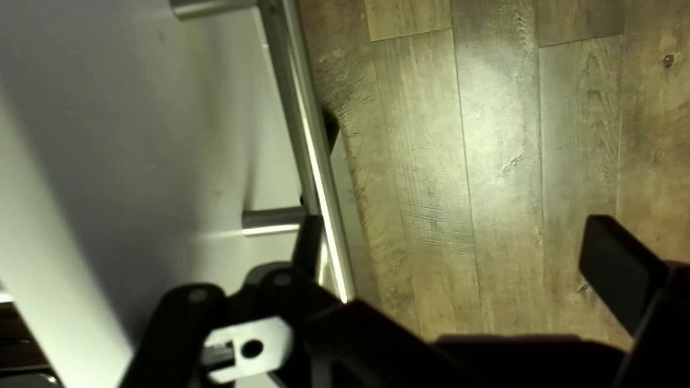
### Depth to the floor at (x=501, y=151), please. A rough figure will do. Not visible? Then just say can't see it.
945 mm.

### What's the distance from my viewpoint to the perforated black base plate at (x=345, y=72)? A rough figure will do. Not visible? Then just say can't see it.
can't see it

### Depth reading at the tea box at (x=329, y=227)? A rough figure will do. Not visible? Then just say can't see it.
can't see it

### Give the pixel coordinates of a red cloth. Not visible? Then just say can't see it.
can't see it

